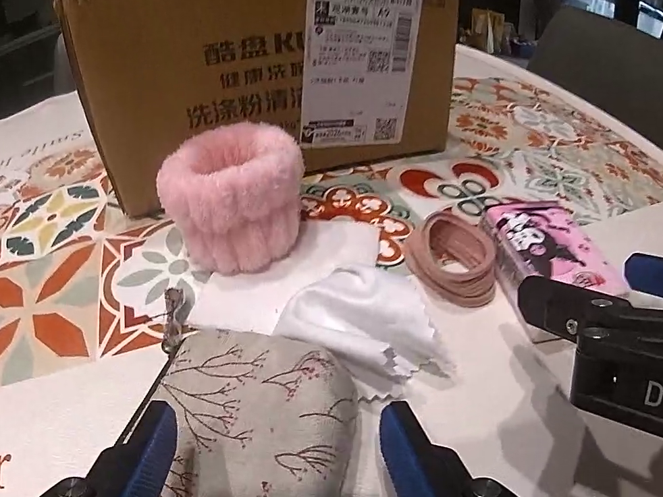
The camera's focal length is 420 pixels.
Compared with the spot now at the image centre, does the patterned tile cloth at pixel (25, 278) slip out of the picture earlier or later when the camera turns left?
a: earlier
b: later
b

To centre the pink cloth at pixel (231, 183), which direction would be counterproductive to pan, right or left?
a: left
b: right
b

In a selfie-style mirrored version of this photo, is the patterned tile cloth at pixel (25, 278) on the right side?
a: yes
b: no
a

